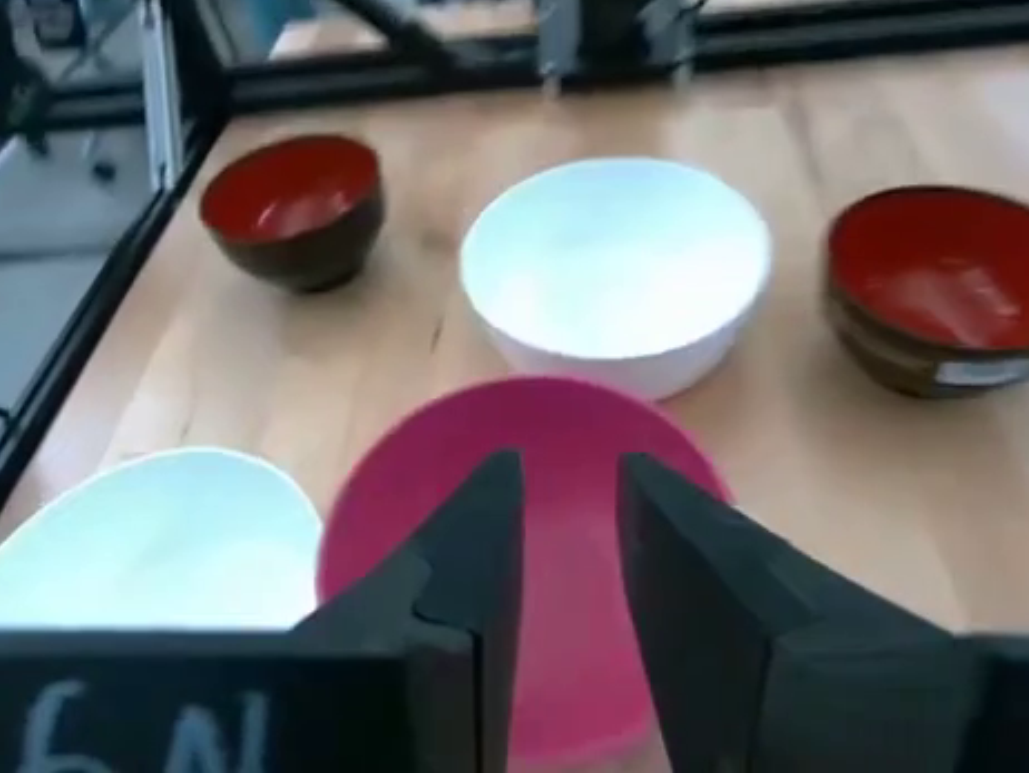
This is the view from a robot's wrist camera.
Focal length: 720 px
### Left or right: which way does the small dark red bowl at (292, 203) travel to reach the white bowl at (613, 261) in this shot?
Right

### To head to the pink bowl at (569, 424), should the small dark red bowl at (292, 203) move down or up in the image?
Down

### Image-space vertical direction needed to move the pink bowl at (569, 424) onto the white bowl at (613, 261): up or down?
Up

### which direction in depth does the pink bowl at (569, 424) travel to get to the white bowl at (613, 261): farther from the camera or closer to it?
Farther

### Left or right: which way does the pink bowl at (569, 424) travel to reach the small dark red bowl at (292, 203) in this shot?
Left

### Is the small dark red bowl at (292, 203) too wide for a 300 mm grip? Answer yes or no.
No

